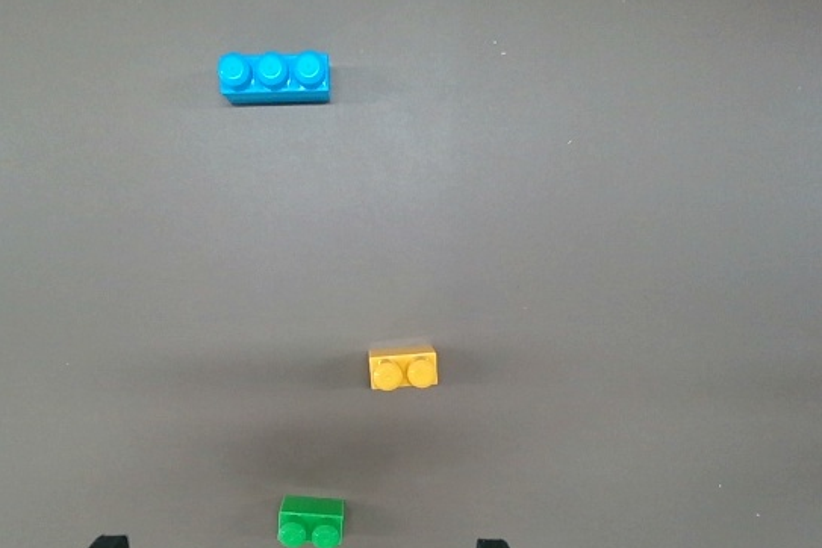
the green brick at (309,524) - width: 6 centimeters
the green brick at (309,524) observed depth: 57 centimeters
